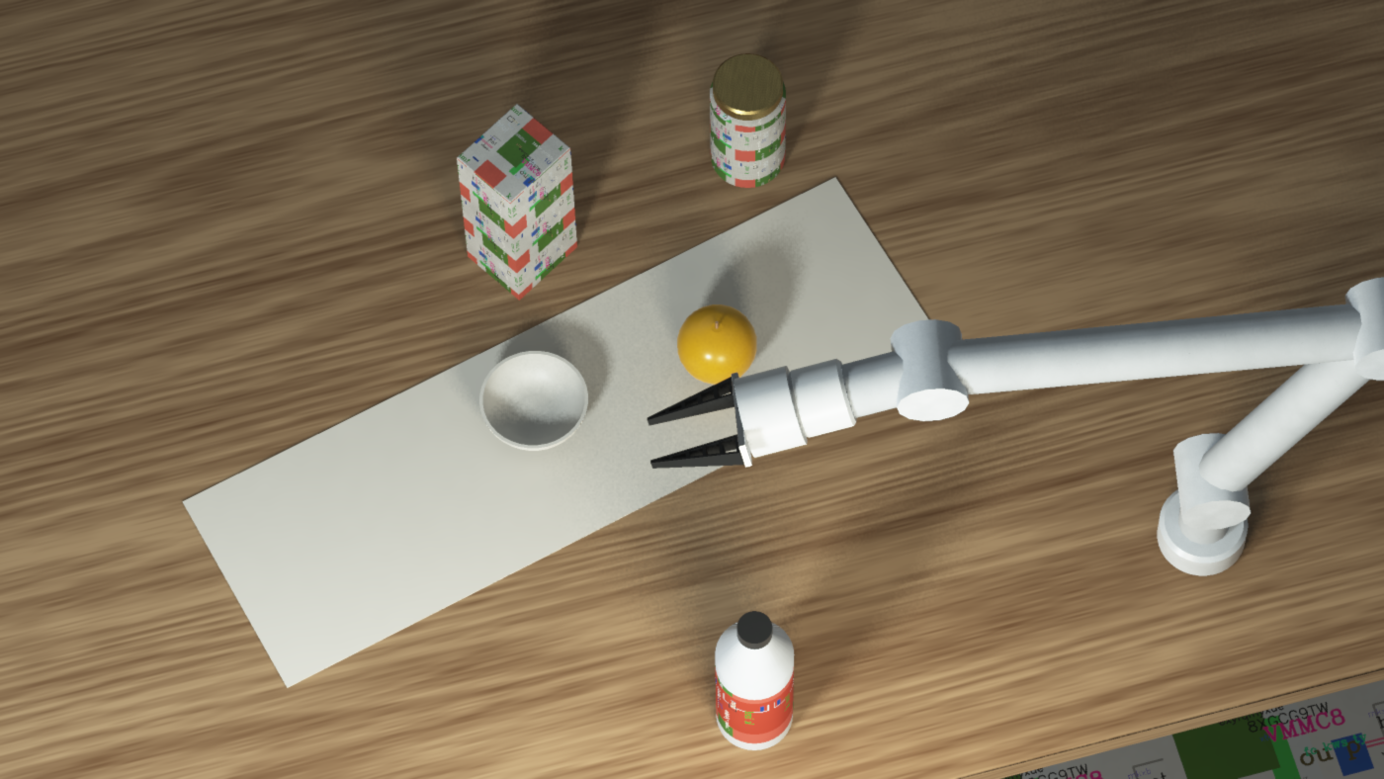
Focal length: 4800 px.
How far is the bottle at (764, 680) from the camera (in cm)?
411.4
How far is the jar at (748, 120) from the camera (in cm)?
435.2
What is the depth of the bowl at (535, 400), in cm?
431.1
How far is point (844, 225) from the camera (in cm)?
442.4
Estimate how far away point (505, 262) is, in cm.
434.8
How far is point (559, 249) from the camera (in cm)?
438.8
